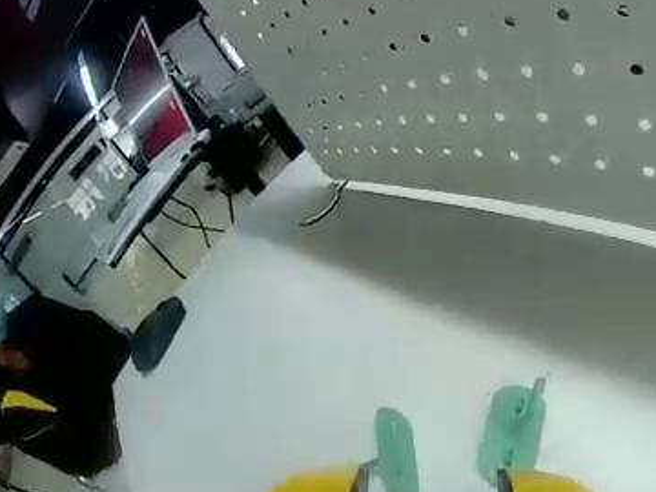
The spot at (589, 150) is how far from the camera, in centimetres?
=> 14.8 cm
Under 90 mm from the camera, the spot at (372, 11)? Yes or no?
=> No
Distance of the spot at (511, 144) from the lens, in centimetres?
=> 18.7 cm
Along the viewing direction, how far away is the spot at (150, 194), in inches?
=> 23.4 in
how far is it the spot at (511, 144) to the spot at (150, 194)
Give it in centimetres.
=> 57.1 cm
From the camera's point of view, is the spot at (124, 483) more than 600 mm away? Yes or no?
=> No
